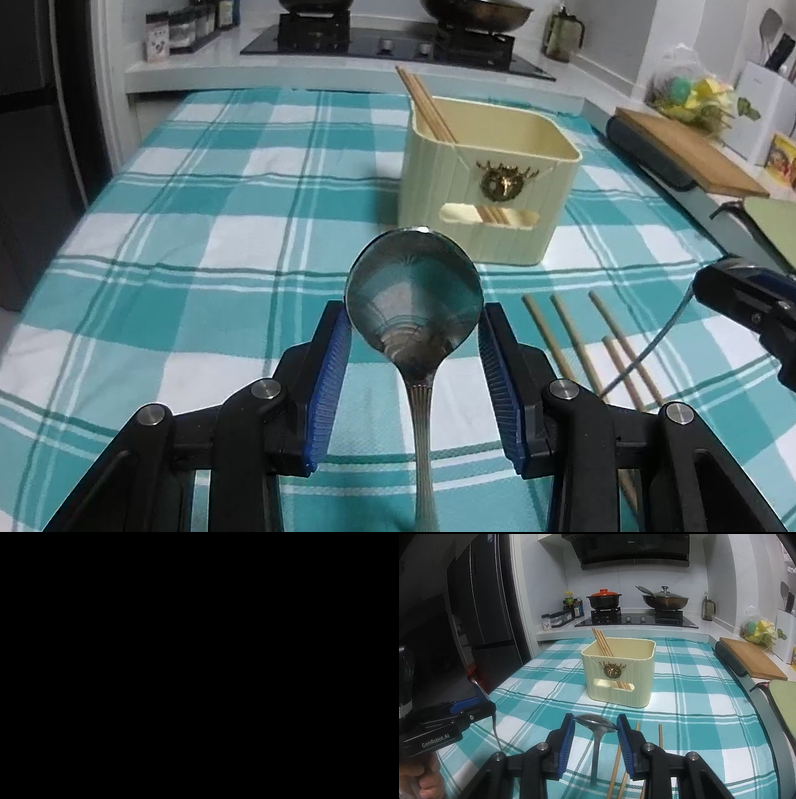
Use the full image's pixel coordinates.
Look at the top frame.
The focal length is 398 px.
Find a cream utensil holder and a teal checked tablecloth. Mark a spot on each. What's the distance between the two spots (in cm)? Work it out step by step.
Cream utensil holder: at (480, 199), depth ≈ 34.9 cm
Teal checked tablecloth: at (209, 237), depth ≈ 36.1 cm
Gap in the image plane ≈ 26.5 cm
Depth gap = 36.1 − 34.9 = 1.2 cm
Distance = √(gap in the image plane² + depth gap²) = √(26.5² + 1.2²) = 26.5 cm
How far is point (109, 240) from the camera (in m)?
0.327
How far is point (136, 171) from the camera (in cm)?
43.7
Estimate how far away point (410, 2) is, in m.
1.185
